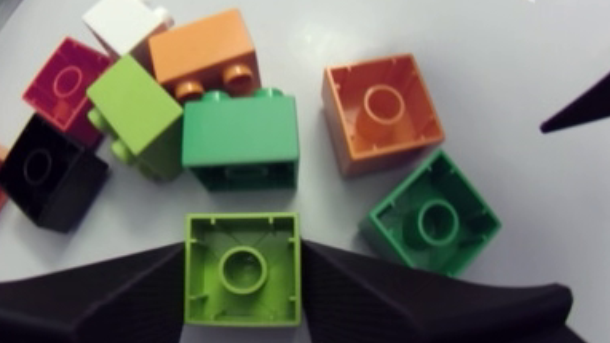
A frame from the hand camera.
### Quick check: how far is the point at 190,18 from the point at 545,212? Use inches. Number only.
6.8

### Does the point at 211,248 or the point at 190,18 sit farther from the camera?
point at 190,18

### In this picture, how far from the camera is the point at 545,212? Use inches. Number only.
4.9

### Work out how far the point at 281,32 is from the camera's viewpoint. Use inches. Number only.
5.6

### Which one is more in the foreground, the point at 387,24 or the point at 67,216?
point at 67,216

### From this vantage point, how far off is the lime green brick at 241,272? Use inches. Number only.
4.0

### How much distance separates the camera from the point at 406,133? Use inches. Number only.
4.5

